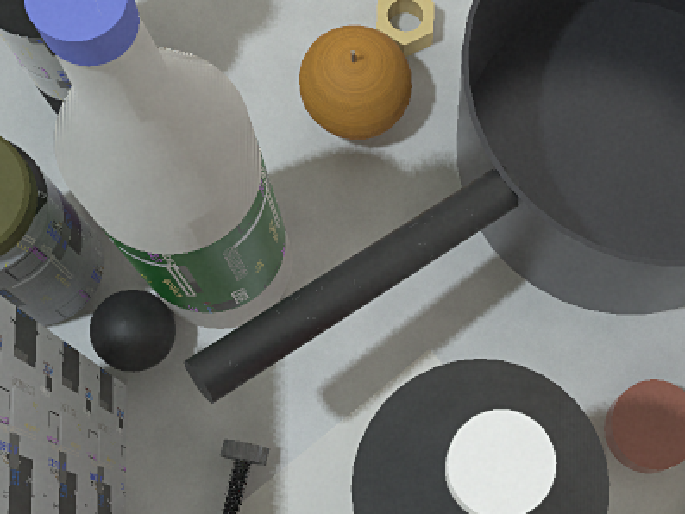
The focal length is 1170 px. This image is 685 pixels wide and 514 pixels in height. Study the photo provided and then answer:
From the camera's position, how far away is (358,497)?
0.389 meters

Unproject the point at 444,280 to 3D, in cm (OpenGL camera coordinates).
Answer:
(5.6, -1.3, -65.1)

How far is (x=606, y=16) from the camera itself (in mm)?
686

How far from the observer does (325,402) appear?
636mm

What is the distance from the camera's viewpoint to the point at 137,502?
627 mm

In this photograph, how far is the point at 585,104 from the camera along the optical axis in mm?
672

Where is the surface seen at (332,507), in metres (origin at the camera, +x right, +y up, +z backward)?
(-0.006, -0.133, -0.621)

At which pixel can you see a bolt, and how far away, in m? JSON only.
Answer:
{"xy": [238, 475], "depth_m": 0.612}

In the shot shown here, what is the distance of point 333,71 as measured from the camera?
0.627 meters

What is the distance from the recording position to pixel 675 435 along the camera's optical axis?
60.0 centimetres

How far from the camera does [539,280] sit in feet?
2.070
